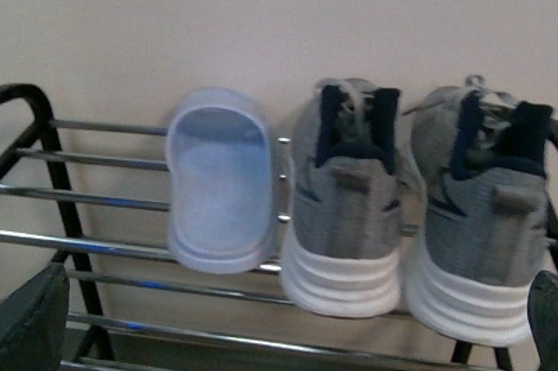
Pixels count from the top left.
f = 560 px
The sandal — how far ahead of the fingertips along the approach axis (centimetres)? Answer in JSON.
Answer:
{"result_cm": 34.8}
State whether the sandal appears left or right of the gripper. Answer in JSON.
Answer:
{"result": "left"}
